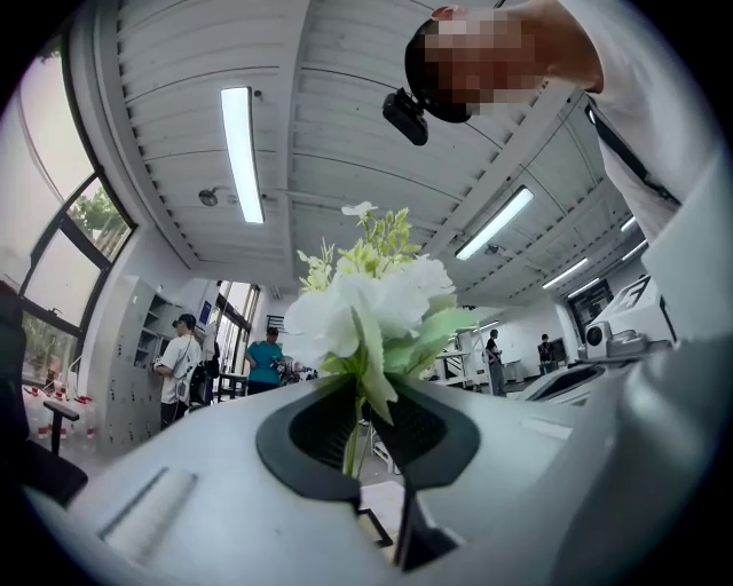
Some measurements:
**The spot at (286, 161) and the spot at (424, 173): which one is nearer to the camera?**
The spot at (286, 161).

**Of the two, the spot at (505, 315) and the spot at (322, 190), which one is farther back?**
The spot at (505, 315).

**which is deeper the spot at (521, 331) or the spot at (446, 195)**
The spot at (521, 331).

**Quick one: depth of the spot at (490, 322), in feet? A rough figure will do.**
Approx. 17 feet.

